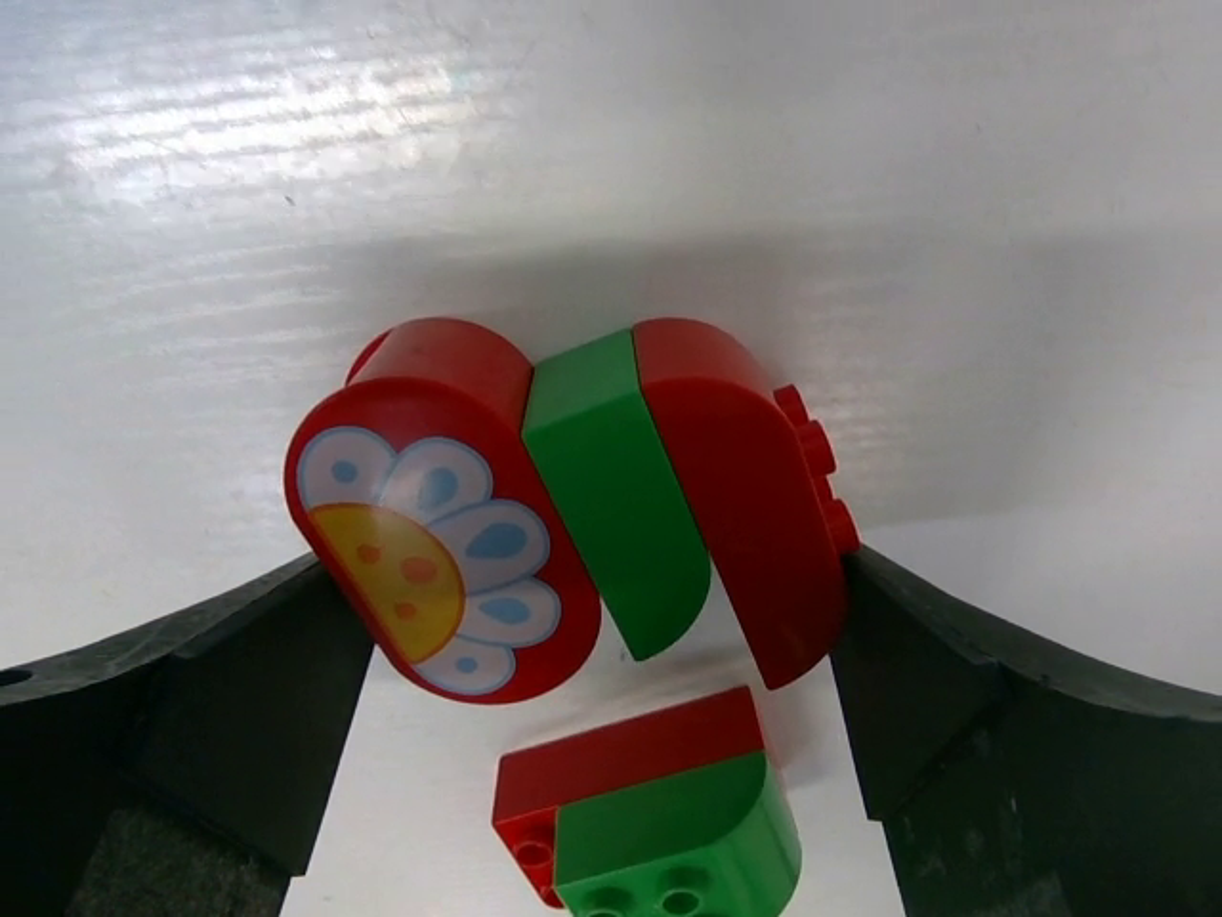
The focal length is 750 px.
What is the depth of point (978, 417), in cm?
14.6
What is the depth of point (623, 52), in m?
0.116
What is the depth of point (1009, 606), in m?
0.166
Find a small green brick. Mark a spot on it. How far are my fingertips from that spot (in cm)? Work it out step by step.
Where the fingertips would meet: at (598, 549), depth ≈ 14.9 cm
Small green brick: at (697, 841), depth ≈ 14.4 cm
Ahead = object depth − fingertip depth = 14.4 − 14.9 = -0.5 cm
Right of the fingertips ≈ 1.9 cm
Down from the fingertips ≈ 5.6 cm
Distance = √(ahead² + right² + down²) = √((-0.5)² + 1.9² + 5.6²) = 5.9 cm
